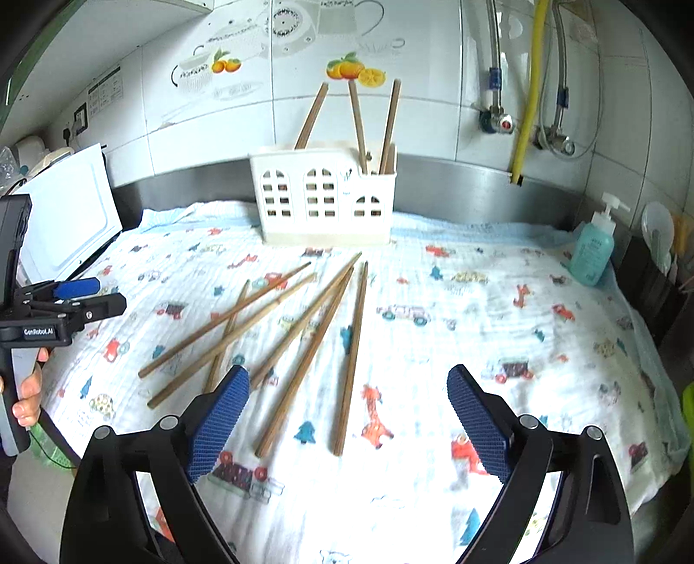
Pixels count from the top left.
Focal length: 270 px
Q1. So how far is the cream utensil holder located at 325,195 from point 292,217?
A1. 0.058 m

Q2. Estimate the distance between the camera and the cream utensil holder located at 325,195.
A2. 0.327 m

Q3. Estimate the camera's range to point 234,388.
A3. 0.092 m

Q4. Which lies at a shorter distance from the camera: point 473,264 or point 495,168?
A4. point 473,264

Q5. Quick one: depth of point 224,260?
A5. 0.355 m

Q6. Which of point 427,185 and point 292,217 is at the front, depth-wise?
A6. point 292,217

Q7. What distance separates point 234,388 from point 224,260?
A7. 0.307 m

